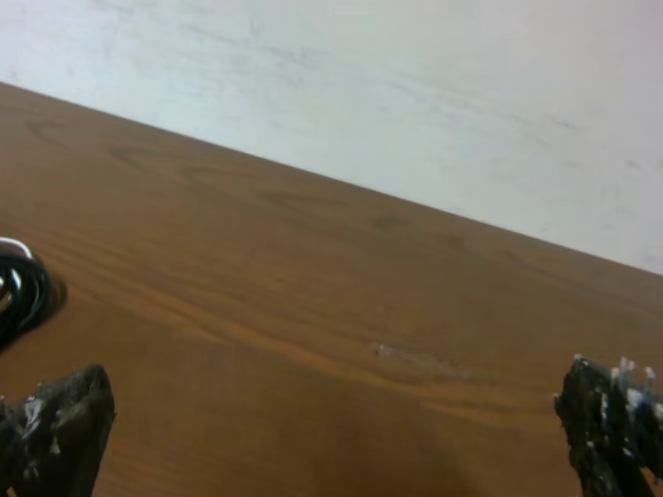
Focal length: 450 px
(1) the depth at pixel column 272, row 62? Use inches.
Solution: Estimated at 21.5 in.
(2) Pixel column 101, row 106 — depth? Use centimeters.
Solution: 61.4 cm or so.
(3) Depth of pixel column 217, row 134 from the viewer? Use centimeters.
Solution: It's 60.5 cm away.
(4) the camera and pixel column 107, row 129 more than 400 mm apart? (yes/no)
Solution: Yes
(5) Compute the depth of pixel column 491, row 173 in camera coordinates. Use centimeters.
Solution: Roughly 57.3 cm from the viewpoint.
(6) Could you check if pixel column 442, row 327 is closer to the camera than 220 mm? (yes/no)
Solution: No
